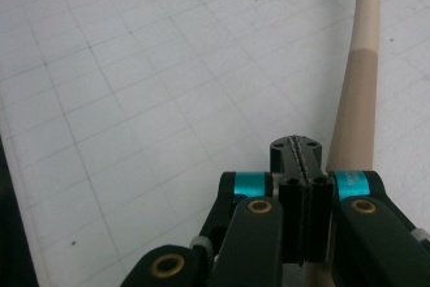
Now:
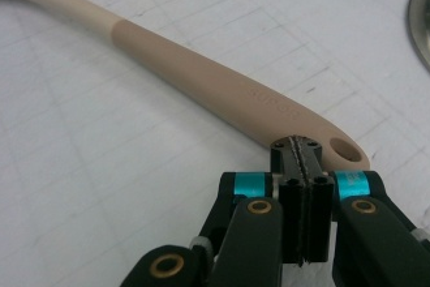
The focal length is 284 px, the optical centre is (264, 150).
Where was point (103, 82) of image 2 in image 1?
[289, 43]
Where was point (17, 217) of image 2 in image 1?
[254, 146]
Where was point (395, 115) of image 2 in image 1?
out of view
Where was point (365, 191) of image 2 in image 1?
on the gripper
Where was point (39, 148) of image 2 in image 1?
[252, 93]
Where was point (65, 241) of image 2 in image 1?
hidden
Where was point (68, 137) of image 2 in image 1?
[274, 86]
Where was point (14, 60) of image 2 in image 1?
[201, 21]
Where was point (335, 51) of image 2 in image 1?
out of view
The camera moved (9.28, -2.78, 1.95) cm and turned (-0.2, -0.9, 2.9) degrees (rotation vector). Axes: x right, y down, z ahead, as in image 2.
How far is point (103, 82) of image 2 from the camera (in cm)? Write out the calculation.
Same point in image 1: (289, 43)
Lens distortion: small
With the camera's turn undone = (289, 43) rotated by (0.2, 0.9, -2.9) degrees = (288, 40)
Disparity in x = 288 − 103 = 185 px
Pixels from centre = 288 − 264 = 24 px
Depth = (focal length × move right − pixels from centre × move ahead) / disparity = (284 × 9.28 − 24 × 1.95) / 185 = (2635.52 − 46.8) / 185 = 2588.72 / 185 = 14.0 cm
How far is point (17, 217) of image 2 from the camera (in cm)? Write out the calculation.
Same point in image 1: (254, 146)
Lens distortion: small
With the camera's turn undone = (254, 146) rotated by (0.2, 0.9, -2.9) degrees = (258, 145)
Disparity in x = 258 − 17 = 241 px
Pixels from centre = 258 − 264 = -6 px
Depth = (focal length × move right − pixels from centre × move ahead) / disparity = (284 × 9.28 − (-6) × 1.95) / 241 = (2635.52 − (-11.7)) / 241 = 2647.22 / 241 = 11.0 cm
